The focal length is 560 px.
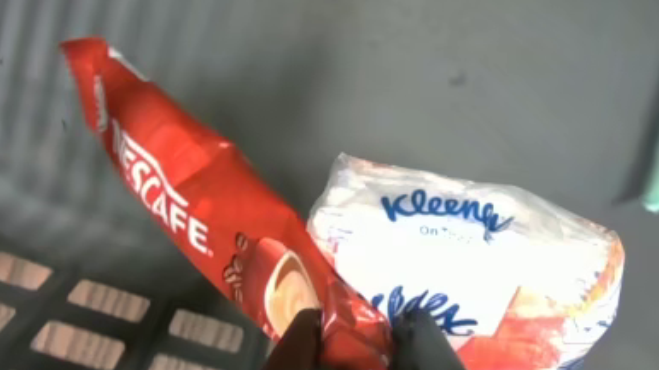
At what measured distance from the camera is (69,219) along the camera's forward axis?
0.218 m

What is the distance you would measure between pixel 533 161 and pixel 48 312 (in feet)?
0.587

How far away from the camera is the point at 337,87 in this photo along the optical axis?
0.661 ft

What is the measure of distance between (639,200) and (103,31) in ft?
0.693

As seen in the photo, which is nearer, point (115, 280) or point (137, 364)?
point (137, 364)

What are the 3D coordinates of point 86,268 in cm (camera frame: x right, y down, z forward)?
(-8.9, 3.0, 21.3)

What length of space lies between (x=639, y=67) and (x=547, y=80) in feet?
0.113

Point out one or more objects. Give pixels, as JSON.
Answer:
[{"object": "Kleenex pack", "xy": [477, 261]}, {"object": "red Nescafe packet", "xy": [188, 220]}]

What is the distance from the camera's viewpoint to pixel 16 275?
0.658 feet

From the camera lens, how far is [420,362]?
0.243 feet

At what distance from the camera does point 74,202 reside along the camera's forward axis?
0.714 ft

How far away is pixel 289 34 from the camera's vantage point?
196mm

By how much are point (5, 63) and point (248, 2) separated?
0.090 m

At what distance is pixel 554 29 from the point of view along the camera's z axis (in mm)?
192

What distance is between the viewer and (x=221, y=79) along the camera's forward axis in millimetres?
202

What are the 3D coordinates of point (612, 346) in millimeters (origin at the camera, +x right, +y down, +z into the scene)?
(121, 69, 233)
